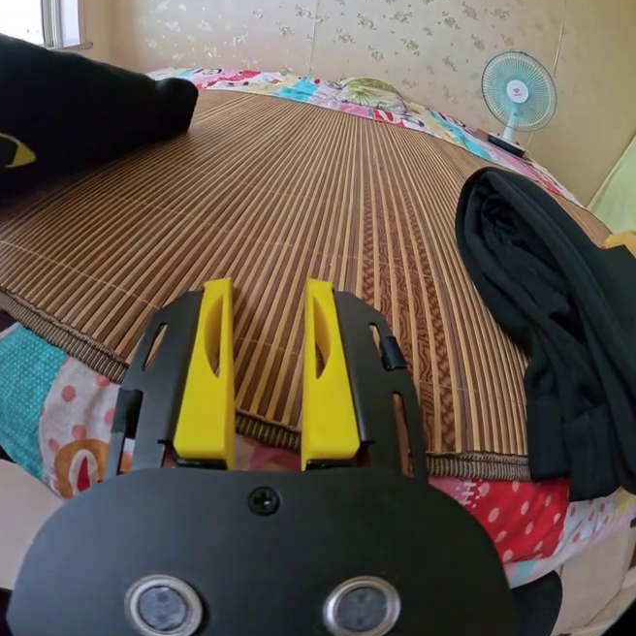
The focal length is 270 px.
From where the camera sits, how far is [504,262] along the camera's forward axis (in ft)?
0.76

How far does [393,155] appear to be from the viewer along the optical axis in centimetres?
46.6

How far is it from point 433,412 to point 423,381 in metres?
0.02

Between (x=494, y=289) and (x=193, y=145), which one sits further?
(x=193, y=145)

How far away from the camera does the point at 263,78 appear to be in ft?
3.38

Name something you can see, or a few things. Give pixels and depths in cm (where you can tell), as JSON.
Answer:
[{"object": "black long sleeve", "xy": [573, 340]}, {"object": "slatted bamboo mat", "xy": [283, 204], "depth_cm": 26.4}]

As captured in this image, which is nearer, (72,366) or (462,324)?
(72,366)

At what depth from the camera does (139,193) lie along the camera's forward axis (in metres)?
0.22

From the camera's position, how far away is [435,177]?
0.43 m

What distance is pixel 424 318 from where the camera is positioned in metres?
0.20

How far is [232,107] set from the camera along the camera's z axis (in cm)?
52.8

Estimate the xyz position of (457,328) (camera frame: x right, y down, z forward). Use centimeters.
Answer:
(11.0, 1.0, 20.4)

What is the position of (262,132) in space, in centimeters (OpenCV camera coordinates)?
(-9.0, -33.9, 41.7)

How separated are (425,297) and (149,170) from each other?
13.29 inches

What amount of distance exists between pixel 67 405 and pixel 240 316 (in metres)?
0.12

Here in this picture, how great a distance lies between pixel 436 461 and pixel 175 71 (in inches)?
78.29

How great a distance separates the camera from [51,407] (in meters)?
0.09

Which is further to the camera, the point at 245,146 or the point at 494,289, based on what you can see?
the point at 245,146
